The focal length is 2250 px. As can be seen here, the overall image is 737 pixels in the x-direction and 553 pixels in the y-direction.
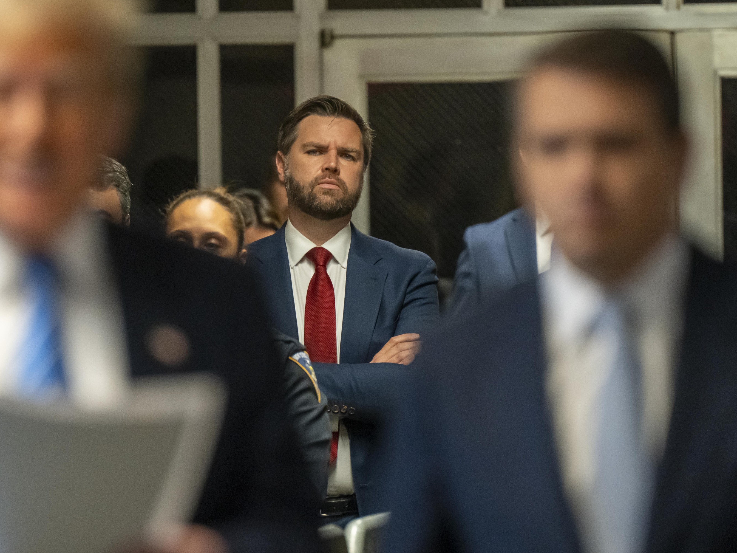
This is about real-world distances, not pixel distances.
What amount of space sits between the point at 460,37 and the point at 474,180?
794 mm

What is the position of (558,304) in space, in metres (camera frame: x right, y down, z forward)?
(0.28, 0.04, 3.35)

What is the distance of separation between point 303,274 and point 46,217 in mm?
5686

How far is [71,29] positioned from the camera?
2785 mm

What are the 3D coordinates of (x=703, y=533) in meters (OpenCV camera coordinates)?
(0.46, 0.35, 3.07)

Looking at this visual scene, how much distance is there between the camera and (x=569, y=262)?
3290mm

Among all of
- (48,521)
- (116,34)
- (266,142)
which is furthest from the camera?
(266,142)

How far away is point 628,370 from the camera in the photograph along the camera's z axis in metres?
3.19

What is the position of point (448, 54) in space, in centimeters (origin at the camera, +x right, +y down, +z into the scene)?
(44, -123, 1252)

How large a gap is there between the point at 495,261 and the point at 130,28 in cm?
517

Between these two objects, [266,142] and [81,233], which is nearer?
[81,233]

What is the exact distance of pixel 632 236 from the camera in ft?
10.5

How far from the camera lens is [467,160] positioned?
12579mm

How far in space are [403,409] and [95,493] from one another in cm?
103

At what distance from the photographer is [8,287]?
9.51 ft

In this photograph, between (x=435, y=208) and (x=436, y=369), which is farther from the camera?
(x=435, y=208)

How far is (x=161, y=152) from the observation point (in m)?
12.6

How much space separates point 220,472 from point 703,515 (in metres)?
0.66

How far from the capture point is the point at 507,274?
8.01 meters

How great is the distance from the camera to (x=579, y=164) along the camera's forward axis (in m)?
3.16

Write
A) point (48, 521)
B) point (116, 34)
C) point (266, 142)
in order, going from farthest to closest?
point (266, 142) > point (116, 34) > point (48, 521)

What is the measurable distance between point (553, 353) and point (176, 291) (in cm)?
59
